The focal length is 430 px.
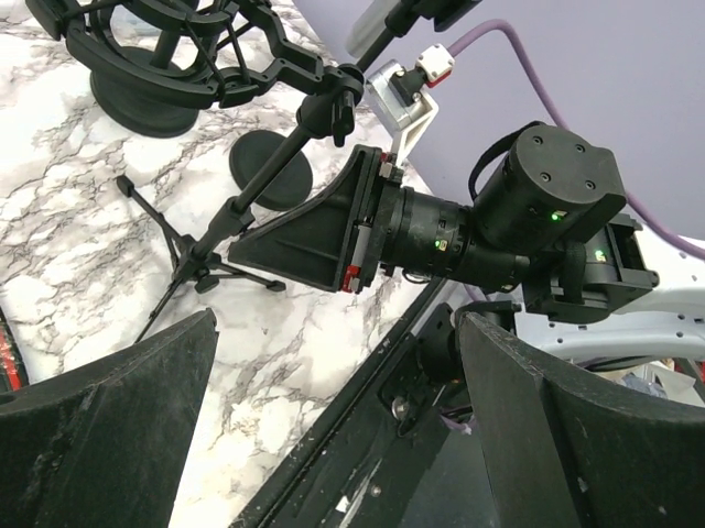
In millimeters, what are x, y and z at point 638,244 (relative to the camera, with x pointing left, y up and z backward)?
(-208, 18, -314)

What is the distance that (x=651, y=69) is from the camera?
0.534 meters

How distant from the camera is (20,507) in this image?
6.6 centimetres

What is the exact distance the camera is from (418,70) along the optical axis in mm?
270

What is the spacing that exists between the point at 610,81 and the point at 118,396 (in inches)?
26.40

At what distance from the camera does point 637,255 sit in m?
0.311

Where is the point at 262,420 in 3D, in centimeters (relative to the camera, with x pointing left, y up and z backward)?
(9.2, -15.0, -42.5)

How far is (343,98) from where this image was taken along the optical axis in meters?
0.241

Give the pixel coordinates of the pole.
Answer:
(264, 182)

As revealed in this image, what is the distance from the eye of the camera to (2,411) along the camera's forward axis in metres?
0.066

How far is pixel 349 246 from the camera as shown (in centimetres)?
28.6

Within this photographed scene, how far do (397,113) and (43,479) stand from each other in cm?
26.2

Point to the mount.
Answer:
(239, 86)

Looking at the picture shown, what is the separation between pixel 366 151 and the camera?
268 millimetres

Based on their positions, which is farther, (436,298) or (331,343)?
(436,298)

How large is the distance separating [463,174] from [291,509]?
57.2 cm

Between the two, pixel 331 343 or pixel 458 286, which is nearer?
pixel 331 343

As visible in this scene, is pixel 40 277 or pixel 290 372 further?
pixel 290 372

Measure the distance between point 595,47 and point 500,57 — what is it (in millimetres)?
121
